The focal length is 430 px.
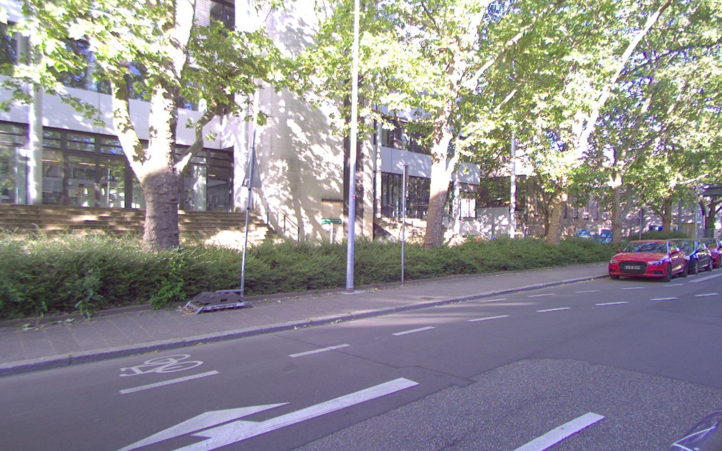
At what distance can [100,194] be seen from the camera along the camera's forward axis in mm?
21516

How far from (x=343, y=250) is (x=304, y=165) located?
28.2 ft

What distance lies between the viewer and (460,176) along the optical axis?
29.3 metres

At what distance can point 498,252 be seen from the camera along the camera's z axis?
16181 millimetres

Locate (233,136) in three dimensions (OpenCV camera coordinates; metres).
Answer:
(-6.27, -4.18, 20.86)

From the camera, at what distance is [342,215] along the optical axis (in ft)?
69.0

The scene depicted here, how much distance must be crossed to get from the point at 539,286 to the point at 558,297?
98.6 inches

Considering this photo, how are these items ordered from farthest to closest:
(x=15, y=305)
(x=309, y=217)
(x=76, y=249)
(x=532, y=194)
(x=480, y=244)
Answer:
(x=532, y=194) > (x=309, y=217) > (x=480, y=244) > (x=76, y=249) > (x=15, y=305)

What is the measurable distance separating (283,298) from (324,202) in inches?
447

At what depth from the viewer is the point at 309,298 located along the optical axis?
9.35 meters

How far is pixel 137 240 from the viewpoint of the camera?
8930mm

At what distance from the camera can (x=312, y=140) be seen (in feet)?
65.1

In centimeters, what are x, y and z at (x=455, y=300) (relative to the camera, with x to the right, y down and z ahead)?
(223, 170, 1030)

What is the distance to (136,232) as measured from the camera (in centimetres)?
869

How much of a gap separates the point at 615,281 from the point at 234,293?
41.7ft

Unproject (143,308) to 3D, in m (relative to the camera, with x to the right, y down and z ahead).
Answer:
(-3.84, 1.41, 7.42)

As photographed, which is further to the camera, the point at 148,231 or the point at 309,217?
the point at 309,217

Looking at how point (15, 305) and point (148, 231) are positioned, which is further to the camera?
point (148, 231)

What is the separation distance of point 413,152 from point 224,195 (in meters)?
14.4

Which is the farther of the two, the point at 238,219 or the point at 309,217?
the point at 309,217

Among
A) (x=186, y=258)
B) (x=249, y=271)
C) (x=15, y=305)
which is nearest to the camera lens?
(x=15, y=305)

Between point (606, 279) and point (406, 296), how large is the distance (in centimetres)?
898

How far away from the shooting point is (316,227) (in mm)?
19994
